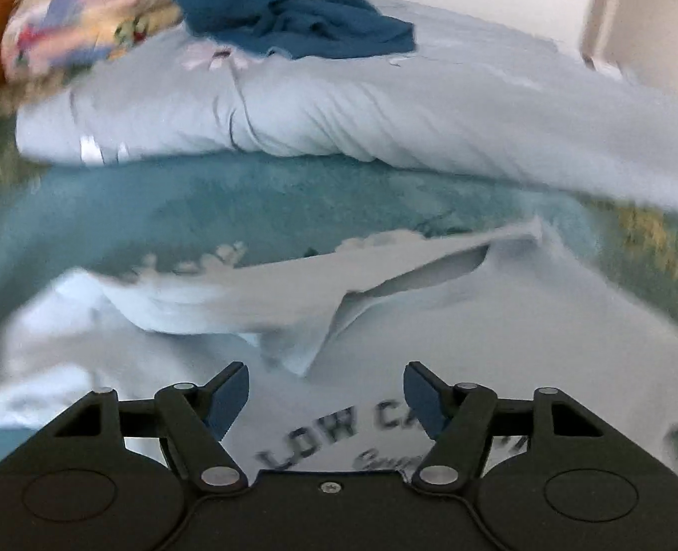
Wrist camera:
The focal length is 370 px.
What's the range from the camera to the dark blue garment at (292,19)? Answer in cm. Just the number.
39.4
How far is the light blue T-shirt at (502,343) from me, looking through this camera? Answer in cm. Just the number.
17.9
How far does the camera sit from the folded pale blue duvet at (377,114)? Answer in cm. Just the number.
28.2
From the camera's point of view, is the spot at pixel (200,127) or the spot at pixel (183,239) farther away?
spot at pixel (200,127)
